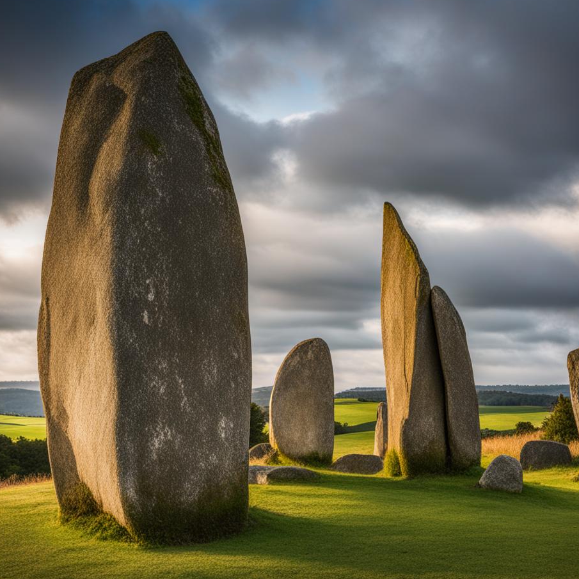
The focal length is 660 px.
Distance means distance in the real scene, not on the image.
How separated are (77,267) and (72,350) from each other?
1.18 m

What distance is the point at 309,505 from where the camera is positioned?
36.3 ft

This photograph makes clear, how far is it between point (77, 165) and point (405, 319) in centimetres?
961

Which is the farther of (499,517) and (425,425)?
(425,425)

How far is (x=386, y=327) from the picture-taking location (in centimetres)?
1818

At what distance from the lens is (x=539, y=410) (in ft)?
232

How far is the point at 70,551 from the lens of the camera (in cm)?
789

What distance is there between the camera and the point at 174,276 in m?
8.70

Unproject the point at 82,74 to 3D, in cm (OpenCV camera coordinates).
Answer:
(-334, -347, 1059)

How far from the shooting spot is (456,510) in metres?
11.3

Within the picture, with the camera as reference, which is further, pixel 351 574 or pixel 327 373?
pixel 327 373

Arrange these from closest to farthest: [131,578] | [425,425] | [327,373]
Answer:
[131,578]
[425,425]
[327,373]

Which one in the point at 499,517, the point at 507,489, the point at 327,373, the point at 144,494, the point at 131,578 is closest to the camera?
the point at 131,578

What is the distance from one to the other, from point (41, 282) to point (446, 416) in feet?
34.2

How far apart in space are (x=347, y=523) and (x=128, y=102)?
686cm

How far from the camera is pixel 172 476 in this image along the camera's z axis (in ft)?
27.2

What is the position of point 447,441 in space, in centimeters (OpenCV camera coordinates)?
(395, 380, 1641)

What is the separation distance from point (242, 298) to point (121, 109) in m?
3.25

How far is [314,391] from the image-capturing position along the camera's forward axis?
2154 centimetres

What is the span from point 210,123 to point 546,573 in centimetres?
732

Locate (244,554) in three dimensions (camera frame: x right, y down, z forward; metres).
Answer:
(-0.53, 3.09, 7.74)

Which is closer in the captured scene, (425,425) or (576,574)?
(576,574)

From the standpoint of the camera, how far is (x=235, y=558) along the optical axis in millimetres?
7522
